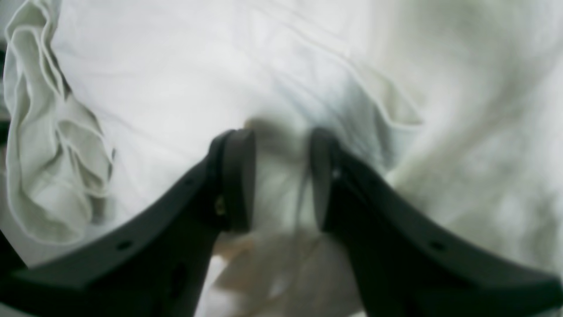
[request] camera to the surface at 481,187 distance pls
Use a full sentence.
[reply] The distance from the camera to the surface at 481,187 is 10.1 cm.
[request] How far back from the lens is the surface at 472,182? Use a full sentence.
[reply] The distance from the camera to the surface at 472,182 is 10.1 cm.
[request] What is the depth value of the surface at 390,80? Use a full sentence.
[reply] From where the picture was taken, the surface at 390,80 is about 10.3 cm away.
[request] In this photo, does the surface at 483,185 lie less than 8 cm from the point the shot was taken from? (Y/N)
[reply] N
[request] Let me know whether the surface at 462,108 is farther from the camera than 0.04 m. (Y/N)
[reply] Y
